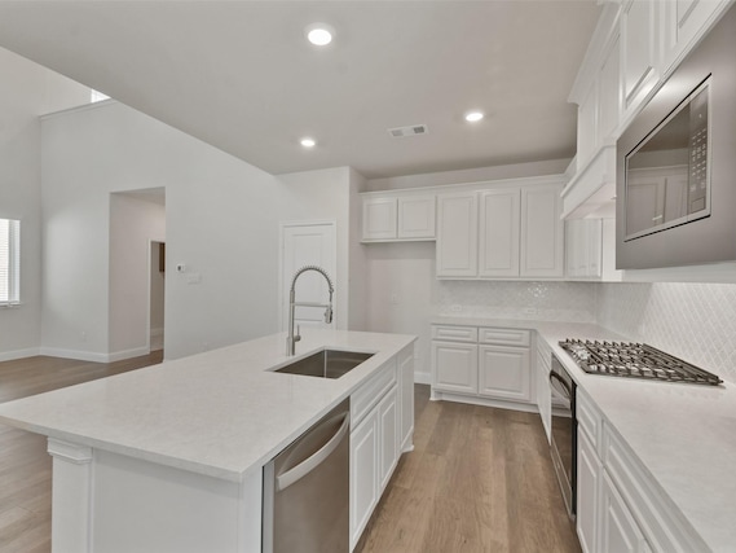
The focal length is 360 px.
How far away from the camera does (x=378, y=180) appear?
510 centimetres

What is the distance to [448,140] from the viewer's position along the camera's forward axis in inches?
146

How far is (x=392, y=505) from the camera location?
2.20 metres

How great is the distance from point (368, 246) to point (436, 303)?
1.19 m

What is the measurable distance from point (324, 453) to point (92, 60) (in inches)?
106

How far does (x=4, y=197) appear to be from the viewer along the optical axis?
5.58 m

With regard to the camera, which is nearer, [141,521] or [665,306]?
[141,521]

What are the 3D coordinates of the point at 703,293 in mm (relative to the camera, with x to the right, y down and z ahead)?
(1716, 86, 1955)

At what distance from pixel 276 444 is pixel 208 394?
57 cm

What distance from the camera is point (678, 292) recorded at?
7.20ft

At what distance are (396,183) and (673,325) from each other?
137 inches

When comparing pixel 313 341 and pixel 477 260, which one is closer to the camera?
pixel 313 341

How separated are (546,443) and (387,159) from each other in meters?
3.25

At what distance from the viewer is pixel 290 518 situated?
112 centimetres

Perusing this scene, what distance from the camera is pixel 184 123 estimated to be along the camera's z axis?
3.19 meters

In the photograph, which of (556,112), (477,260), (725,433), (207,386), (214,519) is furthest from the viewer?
(477,260)

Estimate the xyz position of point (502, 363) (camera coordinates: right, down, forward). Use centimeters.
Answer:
(138, 89, 384)

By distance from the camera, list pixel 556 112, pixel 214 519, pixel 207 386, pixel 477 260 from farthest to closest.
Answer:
1. pixel 477 260
2. pixel 556 112
3. pixel 207 386
4. pixel 214 519

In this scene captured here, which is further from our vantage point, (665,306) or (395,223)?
(395,223)

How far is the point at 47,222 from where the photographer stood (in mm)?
6083

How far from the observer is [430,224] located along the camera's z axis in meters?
4.43

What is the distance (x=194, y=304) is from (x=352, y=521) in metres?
4.43

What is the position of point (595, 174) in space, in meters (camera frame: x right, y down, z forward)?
(1.06, -0.48, 1.75)
